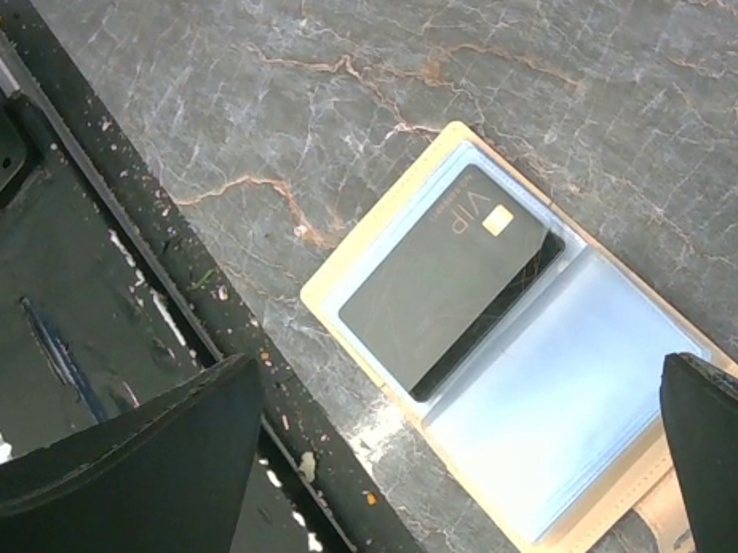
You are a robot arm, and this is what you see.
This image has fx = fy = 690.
Operator: For a robot that picked up the tan cover at [636, 485], which way would it carry it to reach the gold chip at [500, 218], left or right in the frame?
Options: right | left
Robot: left
Operator: Assuming the tan cover at [636, 485] stays put, should the gold chip at [500, 218] be carried down or up in the picture to reach it?
Options: down | up
Robot: down
